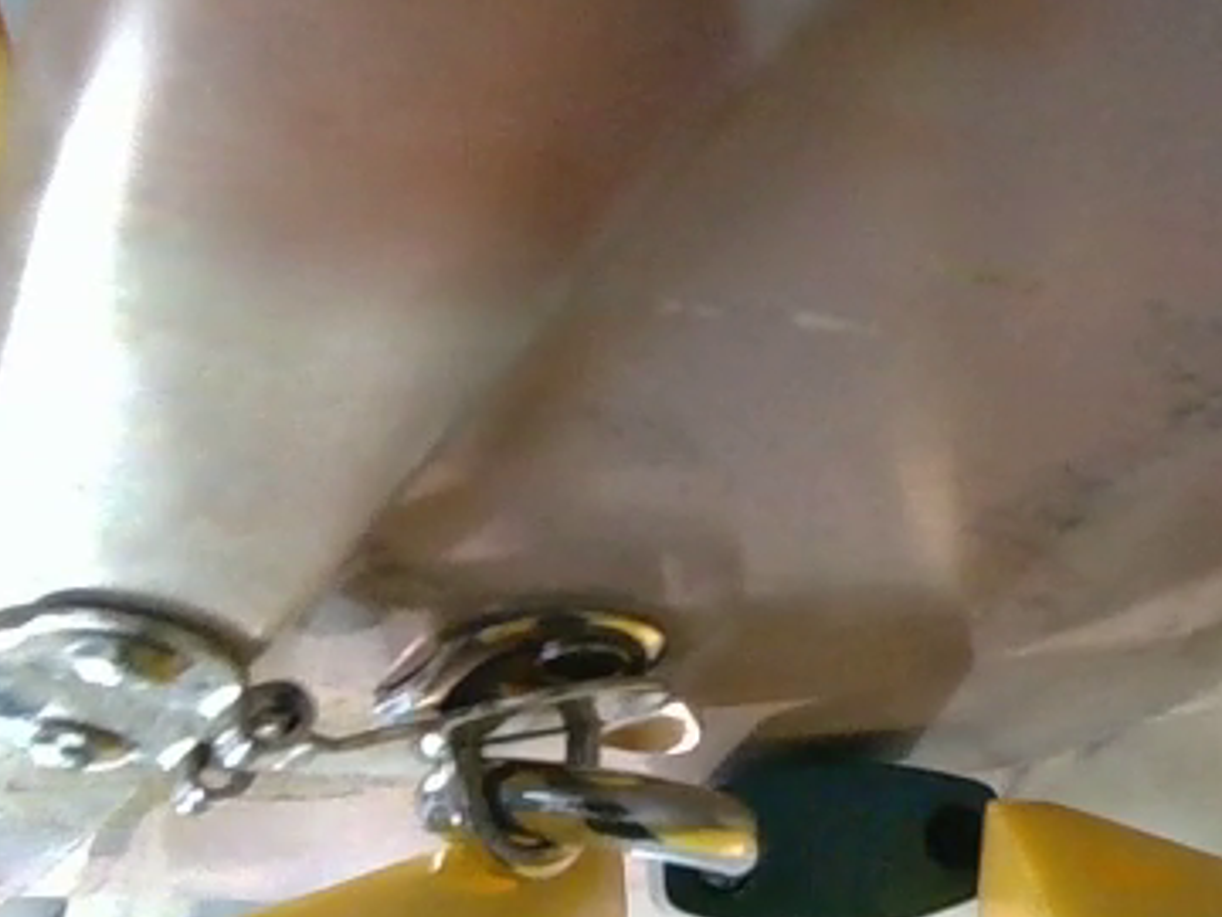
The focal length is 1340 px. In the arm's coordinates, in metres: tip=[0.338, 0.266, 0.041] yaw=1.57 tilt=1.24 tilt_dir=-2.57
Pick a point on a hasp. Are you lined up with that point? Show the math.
Hasp: pixel (100, 674)
Where the gripper would land if lowered straight down: (803, 869)
Error right in the image: about 0.014 m, after correcting for the viewing angle (in raw pixels, the point is left of the landing spot)
Error up in the image: about 0.004 m
Image right, in the arm's axes = (cos(yaw), sin(yaw)) = (cos(1.57), sin(1.57)) = (0.001, 1.000)
Image up, in the arm's axes = (-sin(yaw), cos(yaw)) = (-1.000, 0.001)
Move = error right * image right + error up * image up = 0.014 * (0.001, 1.000) + 0.004 * (-1.000, 0.001) = (-0.004, 0.014) m
Target = tip + move = (0.338, 0.266) + (-0.004, 0.014) = (0.334, 0.280) m
Length of the move = sqrt((-0.004)^2 + 0.014^2) = 0.015 m
Lined up (within 0.02 m)? 0.015 < 0.02, so yes
